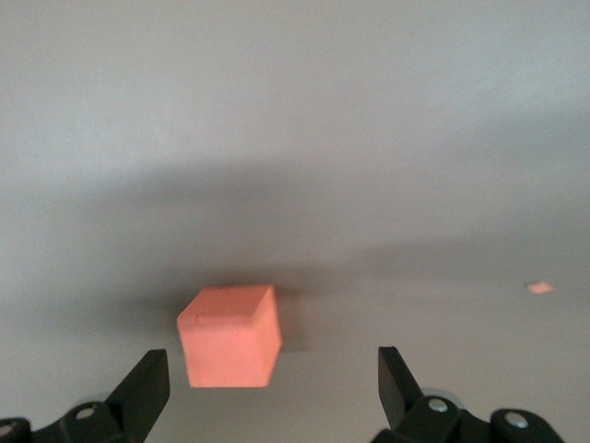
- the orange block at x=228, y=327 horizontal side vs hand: left
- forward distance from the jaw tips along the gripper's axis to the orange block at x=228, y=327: 71 mm
